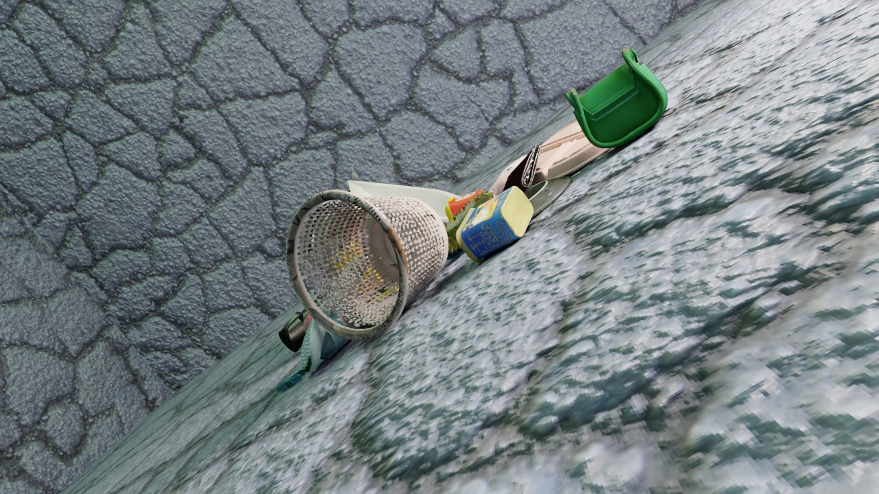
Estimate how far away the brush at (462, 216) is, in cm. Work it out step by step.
Edge pixels: (485, 191), (448, 259)
Real size parallel to the image plane ≈ 13.6 cm
Apparent size = sqrt((485 - 448)^2 + (259 - 191)^2) = 77 px
Focal length ≈ 630 px
Distance = focal length * real size / apparent size = 630 * 13.6 / 77 = 111.3 cm
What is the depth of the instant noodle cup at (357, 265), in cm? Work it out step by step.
Edge pixels: (372, 225), (372, 304)
Real size parallel to the image plane ≈ 17.1 cm
Apparent size = 304 - 225 = 79 px
Distance = focal length * real size / apparent size = 630 * 17.1 / 79 = 136.4 cm
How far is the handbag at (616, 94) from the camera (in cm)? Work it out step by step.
Edge pixels: (582, 131), (656, 76)
Real size parallel to the image plane ≈ 14.0 cm
Apparent size = sqrt((656 - 582)^2 + (131 - 76)^2) = 92 px
Distance = focal length * real size / apparent size = 630 * 14.0 / 92 = 95.9 cm
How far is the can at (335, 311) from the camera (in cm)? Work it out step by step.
Edge pixels: (306, 304), (368, 306)
Real size parallel to the image plane ≈ 12.6 cm
Apparent size = sqrt((368 - 306)^2 + (306 - 304)^2) = 62 px
Distance = focal length * real size / apparent size = 630 * 12.6 / 62 = 128.0 cm
